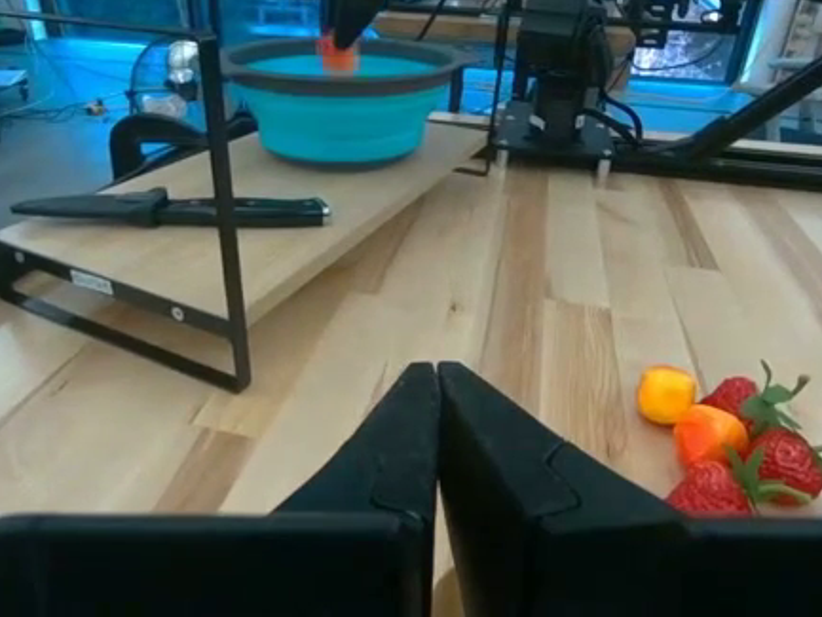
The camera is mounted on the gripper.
What's the horizontal offset of the knife from the tool tip in this view?

Left 167 millimetres

Along the approach direction, how far is the fruit at x=669, y=386 past the fingertips?

175 millimetres

Lateral shift needed to align the end effector with the fruit at x=669, y=386?

Right 131 millimetres

What's the camera depth reading for the knife?

395 millimetres

